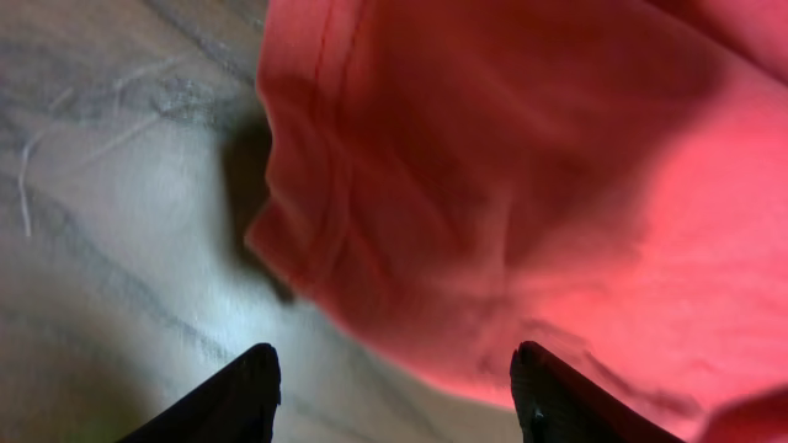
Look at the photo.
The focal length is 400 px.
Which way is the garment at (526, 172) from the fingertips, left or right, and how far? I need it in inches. 1.4 inches right
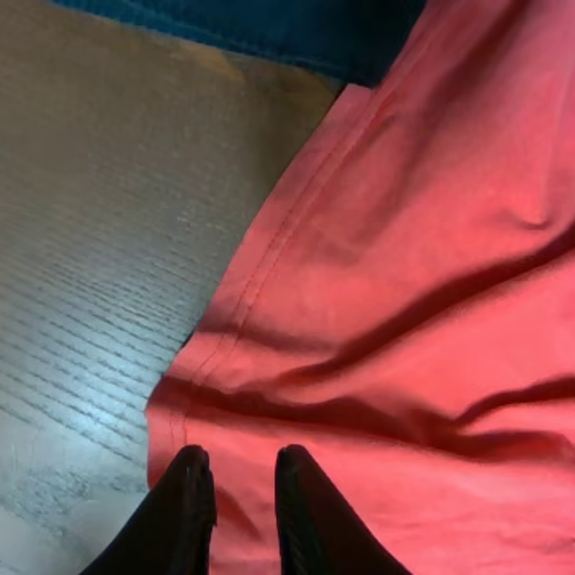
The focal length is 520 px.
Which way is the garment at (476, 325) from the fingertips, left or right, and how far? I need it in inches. 4.2 inches right
